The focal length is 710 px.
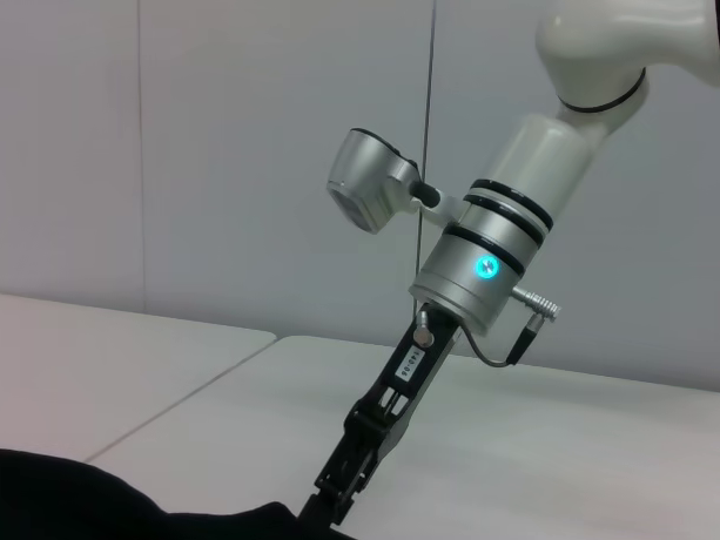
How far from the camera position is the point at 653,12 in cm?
40.6

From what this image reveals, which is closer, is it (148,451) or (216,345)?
(148,451)

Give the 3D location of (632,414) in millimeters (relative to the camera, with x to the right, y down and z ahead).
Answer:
(259, 138, 689)

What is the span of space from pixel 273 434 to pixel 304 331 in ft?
1.035

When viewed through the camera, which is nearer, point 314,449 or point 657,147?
point 314,449

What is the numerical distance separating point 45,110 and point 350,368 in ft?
1.790

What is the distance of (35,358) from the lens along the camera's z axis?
766mm

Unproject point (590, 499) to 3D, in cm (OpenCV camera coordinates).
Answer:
(16.7, 16.7, 52.5)

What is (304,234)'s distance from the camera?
891 millimetres

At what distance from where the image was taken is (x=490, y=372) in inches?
31.06

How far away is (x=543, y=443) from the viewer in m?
0.617

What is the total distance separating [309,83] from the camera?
85.1cm

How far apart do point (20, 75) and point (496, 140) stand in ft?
2.069

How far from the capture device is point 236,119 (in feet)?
2.906

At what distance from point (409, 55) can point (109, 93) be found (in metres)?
0.395

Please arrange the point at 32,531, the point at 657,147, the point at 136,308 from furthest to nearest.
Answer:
the point at 136,308 → the point at 657,147 → the point at 32,531

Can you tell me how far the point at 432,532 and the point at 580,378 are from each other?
37.2 centimetres

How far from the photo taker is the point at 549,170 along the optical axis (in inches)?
17.39

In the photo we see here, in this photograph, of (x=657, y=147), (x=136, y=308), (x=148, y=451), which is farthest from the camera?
(x=136, y=308)

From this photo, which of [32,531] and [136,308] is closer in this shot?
[32,531]

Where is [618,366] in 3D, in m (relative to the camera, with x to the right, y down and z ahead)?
(0.287, 0.108, 0.805)

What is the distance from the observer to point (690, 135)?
0.744 m

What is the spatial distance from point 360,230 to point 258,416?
0.991 ft
